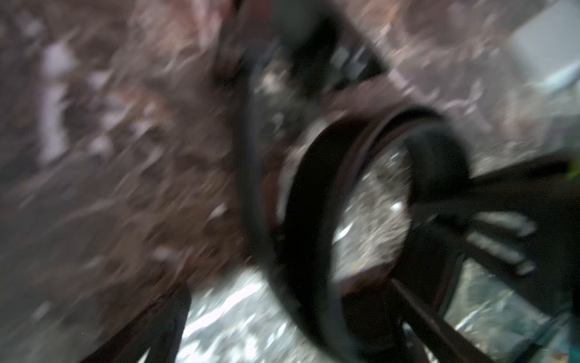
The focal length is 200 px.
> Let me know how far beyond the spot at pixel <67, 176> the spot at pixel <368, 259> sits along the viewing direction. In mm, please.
74 millimetres.
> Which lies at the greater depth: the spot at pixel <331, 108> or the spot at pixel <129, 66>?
The spot at pixel <331, 108>.
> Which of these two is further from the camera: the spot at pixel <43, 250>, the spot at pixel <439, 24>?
The spot at pixel <439, 24>.
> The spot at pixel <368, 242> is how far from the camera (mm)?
148 millimetres.
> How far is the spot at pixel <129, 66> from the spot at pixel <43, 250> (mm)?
72 millimetres.
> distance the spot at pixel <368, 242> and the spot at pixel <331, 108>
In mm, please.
93 millimetres.
